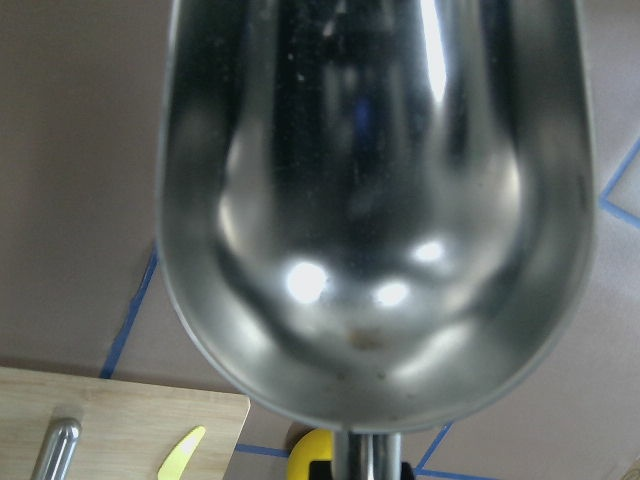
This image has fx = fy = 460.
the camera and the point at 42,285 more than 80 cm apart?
no
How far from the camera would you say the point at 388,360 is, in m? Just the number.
0.143
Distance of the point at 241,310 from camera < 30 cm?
yes
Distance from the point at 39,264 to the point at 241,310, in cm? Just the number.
28.8
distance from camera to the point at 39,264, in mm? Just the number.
364
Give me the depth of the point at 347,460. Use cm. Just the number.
12.2
